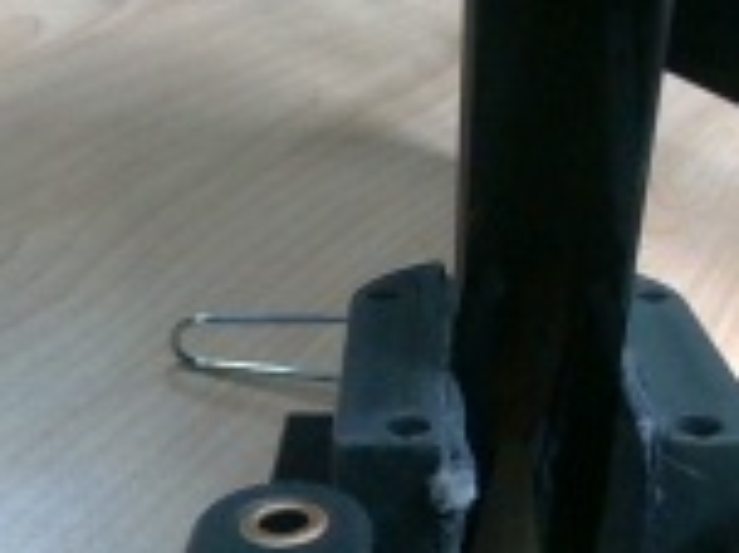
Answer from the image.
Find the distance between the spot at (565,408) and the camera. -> 8.5 centimetres.
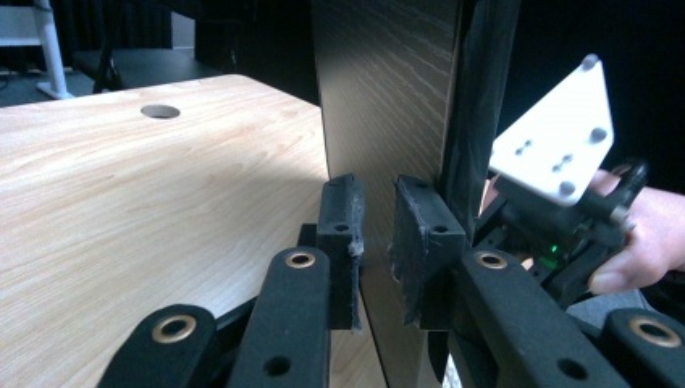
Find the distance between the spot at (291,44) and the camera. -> 118.5 centimetres.
